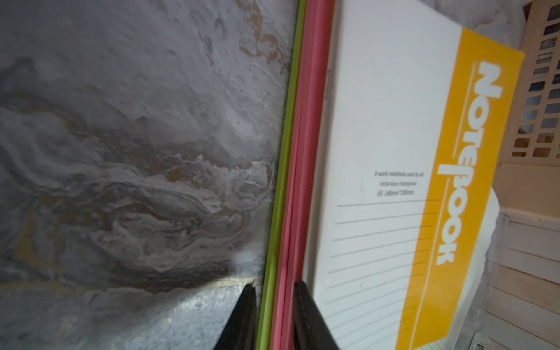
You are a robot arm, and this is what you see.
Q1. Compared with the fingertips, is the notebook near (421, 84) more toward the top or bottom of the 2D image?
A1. top

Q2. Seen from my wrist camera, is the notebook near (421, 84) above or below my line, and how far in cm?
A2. up: 8.3 centimetres

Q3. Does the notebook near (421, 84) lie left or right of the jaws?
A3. right

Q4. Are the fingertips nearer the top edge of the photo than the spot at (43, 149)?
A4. no

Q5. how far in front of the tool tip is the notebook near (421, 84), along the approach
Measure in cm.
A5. 5.3 centimetres

